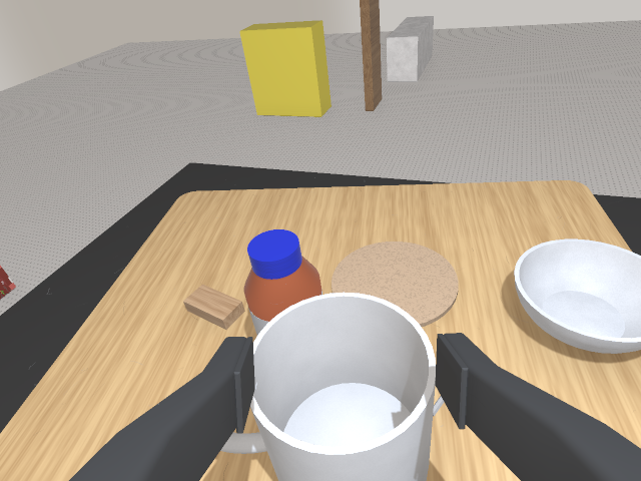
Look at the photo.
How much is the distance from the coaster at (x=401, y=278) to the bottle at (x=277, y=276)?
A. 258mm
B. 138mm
B
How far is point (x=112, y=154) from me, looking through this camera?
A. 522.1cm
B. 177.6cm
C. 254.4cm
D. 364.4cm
C
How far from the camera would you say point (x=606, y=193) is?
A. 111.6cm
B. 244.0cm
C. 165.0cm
C
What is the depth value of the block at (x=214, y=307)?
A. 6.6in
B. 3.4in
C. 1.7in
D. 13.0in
D
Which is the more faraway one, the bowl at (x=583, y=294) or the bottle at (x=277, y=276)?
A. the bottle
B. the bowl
B
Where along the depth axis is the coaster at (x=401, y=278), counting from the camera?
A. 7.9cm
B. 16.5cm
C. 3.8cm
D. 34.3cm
D
